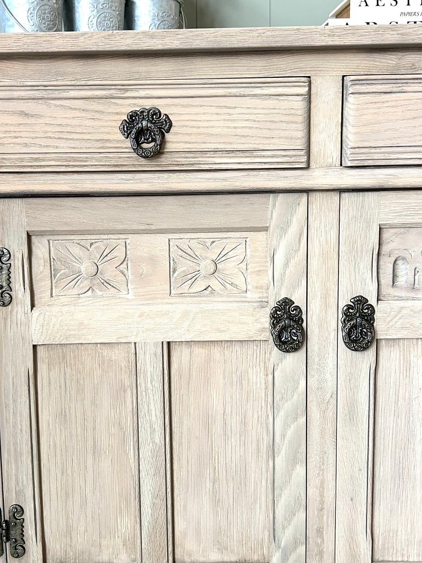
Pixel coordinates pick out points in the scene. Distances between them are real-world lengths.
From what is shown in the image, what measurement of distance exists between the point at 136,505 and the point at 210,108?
0.65m

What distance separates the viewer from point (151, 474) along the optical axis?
1.02 meters

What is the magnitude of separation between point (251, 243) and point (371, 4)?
45 centimetres

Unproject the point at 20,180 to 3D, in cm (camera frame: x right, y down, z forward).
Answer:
(-30, -16, 93)

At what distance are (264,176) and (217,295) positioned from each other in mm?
203

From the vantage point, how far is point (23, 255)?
961 mm

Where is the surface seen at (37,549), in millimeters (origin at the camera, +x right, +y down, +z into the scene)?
(-291, 448, 1016)

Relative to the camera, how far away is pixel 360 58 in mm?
941

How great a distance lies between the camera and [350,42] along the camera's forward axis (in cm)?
91

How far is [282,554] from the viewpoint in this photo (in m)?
1.04

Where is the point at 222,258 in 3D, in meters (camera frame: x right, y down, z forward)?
(0.02, -0.04, 0.98)

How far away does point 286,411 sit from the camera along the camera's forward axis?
1018 mm

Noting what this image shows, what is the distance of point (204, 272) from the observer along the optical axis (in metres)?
0.98

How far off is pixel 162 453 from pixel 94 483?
0.13 meters

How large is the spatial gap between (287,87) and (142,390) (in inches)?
20.8

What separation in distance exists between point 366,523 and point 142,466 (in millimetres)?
384

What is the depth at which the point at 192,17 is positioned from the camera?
1.44 metres

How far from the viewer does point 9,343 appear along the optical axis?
3.21 feet
